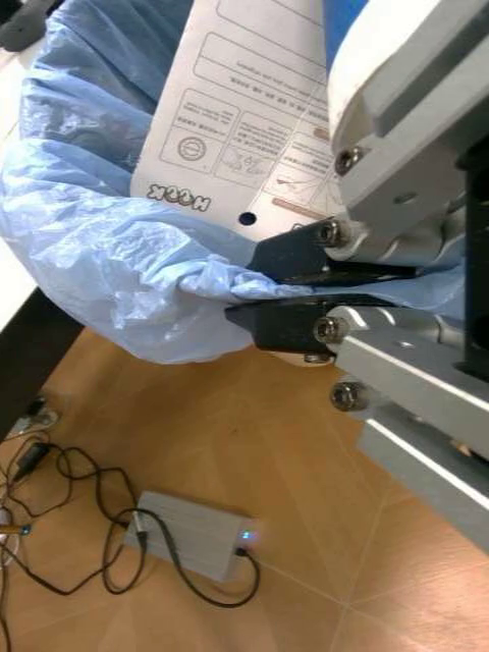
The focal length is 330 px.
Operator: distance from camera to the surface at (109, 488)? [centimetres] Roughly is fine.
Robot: 105 cm
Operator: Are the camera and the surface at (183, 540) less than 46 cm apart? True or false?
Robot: false
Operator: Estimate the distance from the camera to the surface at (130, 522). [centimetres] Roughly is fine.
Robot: 91 cm
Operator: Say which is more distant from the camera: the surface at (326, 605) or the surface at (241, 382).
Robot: the surface at (241, 382)
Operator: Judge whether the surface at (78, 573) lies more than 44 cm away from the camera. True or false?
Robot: true
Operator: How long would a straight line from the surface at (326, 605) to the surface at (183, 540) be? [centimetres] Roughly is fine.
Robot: 29 cm
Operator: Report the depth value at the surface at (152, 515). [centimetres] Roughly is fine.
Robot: 90 cm
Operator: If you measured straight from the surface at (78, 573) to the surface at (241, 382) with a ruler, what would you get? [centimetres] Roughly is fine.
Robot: 65 cm
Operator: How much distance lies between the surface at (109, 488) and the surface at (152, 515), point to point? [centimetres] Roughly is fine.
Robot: 20 cm
